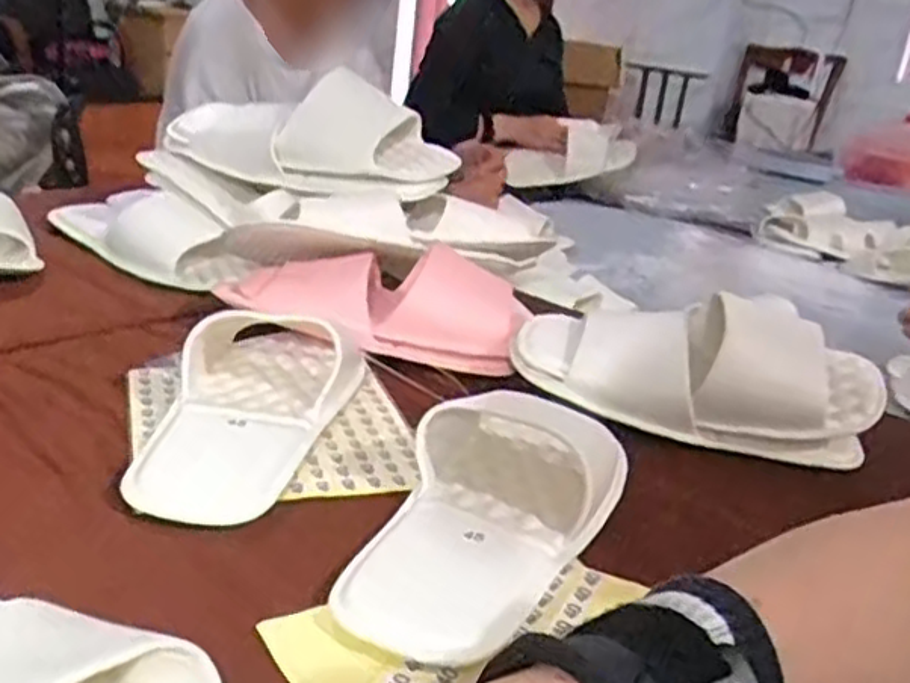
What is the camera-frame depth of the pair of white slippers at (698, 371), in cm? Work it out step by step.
Edges: (516, 333), (886, 401)
Actual span across the line of sight: about 24.9 cm
Span in pixels = sqrt((886 - 516)^2 + (401 - 333)^2) = 376 px
Focal length: about 890 px
Depth = focal length * actual span / span in pixels = 890 * 24.9 / 376 = 58.9 cm
